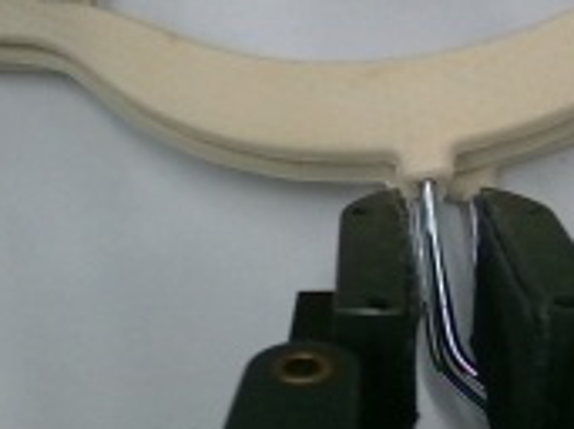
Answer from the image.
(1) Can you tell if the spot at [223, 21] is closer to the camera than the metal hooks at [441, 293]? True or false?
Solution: False.
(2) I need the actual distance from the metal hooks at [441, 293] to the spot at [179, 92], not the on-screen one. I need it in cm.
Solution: 6.1
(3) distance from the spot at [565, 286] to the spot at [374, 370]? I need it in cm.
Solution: 2.1
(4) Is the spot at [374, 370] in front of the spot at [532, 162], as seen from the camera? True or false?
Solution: True.
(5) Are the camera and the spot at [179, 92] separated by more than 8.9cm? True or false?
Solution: True.
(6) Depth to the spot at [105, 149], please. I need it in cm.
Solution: 14.5
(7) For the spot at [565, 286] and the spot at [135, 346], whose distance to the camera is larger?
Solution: spot at [135, 346]
